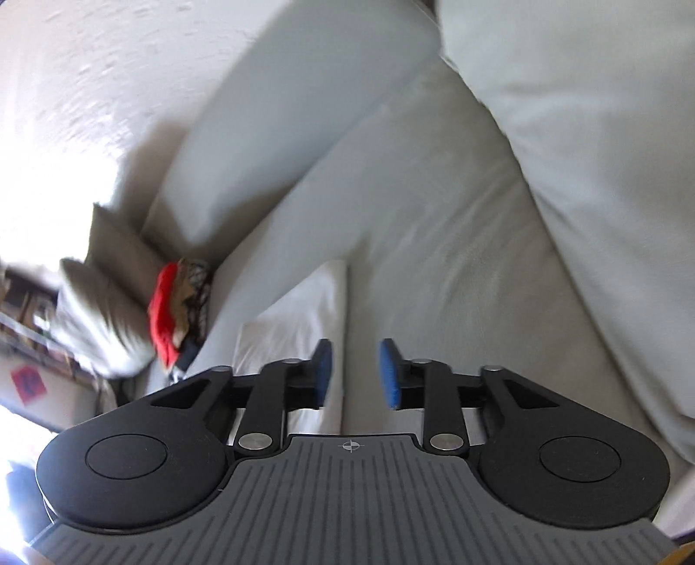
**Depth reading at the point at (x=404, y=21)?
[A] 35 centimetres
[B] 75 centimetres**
A

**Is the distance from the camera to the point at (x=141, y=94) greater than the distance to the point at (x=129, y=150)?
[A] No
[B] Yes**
A

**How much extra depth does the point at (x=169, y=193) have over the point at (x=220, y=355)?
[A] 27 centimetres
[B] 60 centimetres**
A

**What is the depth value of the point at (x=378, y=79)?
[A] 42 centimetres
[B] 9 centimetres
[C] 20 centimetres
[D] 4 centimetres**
A

